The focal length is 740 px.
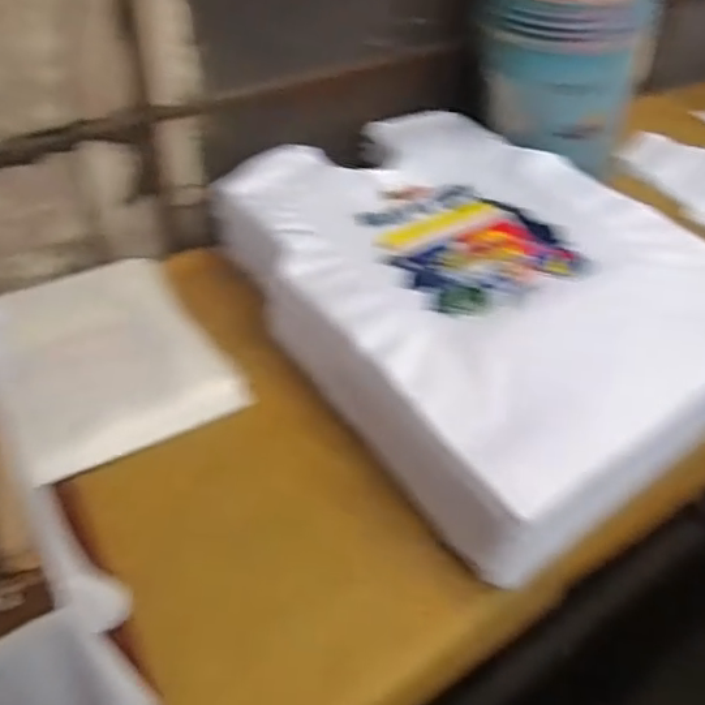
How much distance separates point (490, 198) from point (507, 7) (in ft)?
1.03

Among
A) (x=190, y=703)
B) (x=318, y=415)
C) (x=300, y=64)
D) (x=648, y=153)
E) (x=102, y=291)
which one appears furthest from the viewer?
(x=648, y=153)

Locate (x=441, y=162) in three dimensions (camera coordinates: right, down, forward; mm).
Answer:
(151, -323, 1207)

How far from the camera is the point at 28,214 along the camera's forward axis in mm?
1092

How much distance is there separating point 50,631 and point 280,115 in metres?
0.92

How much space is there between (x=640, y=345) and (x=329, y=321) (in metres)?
0.39

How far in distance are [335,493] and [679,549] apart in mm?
986

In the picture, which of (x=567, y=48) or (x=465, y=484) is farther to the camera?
(x=567, y=48)

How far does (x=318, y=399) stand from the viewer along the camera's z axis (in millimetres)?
989

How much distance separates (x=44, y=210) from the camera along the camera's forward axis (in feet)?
3.63

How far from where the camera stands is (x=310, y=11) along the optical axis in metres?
1.16

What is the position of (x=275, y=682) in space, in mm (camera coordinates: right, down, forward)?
(-68, 302, 746)

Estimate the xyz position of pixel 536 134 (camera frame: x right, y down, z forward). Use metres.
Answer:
(0.317, -0.376, 1.213)

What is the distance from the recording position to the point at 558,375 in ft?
2.88

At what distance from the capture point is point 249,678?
0.75m

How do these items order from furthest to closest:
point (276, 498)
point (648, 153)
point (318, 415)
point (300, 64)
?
point (648, 153)
point (300, 64)
point (318, 415)
point (276, 498)

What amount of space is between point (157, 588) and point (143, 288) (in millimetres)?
484

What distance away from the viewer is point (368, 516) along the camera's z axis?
2.723 feet

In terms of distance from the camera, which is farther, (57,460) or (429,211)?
(429,211)

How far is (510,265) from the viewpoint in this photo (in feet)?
3.38

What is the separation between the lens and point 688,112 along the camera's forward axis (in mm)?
1601

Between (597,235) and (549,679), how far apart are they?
779mm

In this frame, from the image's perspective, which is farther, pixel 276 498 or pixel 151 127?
pixel 151 127
